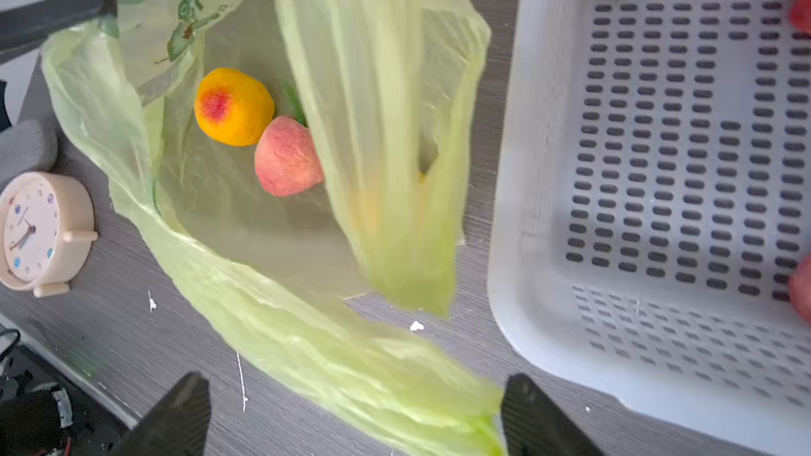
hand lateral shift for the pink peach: 0.059 m to the left
